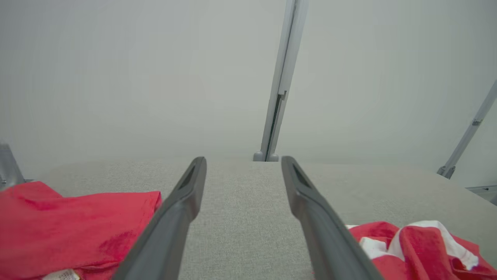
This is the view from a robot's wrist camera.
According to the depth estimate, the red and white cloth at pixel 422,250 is 20.3 centimeters from the camera.
